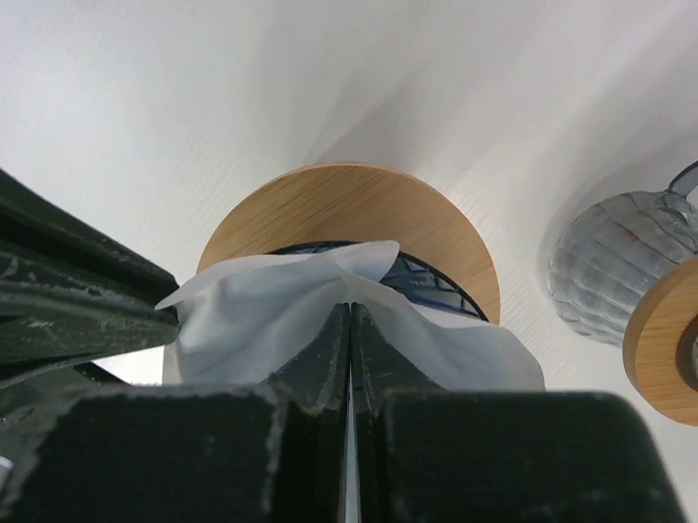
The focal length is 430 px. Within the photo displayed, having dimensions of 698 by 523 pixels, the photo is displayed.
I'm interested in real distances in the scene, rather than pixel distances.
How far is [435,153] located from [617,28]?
0.129 m

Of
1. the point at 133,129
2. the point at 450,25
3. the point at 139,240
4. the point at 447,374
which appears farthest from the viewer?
the point at 139,240

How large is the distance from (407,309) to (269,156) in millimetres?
199

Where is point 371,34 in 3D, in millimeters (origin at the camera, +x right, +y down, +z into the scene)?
(11, -140, 257)

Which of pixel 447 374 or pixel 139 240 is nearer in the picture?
pixel 447 374

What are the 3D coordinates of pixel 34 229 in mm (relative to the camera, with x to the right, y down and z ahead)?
(-62, -7, 81)

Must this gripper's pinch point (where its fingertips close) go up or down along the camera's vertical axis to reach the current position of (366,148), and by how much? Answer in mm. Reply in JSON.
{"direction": "up", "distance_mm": 93}

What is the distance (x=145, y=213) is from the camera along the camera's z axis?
296 millimetres

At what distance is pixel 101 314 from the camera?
9.0cm

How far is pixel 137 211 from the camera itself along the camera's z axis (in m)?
0.295

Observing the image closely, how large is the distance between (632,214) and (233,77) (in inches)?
10.25

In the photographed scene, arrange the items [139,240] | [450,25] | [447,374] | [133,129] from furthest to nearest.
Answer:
[139,240] > [133,129] > [450,25] > [447,374]

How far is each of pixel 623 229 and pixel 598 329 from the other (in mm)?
66

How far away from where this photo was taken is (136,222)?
298mm

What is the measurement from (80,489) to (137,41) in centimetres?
29.8

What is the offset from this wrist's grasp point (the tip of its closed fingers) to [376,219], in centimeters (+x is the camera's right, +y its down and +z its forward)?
(0.9, -3.3, 0.4)

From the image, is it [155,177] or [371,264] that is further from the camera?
[155,177]

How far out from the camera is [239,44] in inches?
10.22

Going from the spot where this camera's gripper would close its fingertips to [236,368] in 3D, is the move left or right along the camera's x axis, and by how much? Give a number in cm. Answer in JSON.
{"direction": "left", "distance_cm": 3.3}

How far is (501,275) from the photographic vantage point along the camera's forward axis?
0.309 m

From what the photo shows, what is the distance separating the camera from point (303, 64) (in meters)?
0.263

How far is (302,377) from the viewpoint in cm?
8.3

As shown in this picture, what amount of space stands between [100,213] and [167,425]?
313 mm

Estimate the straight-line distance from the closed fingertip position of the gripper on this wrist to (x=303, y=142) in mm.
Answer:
165

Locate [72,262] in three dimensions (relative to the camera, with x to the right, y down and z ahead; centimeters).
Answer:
(-6.0, 0.0, 9.0)

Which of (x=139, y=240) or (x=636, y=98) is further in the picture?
(x=139, y=240)

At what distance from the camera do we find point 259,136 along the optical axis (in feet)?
0.911
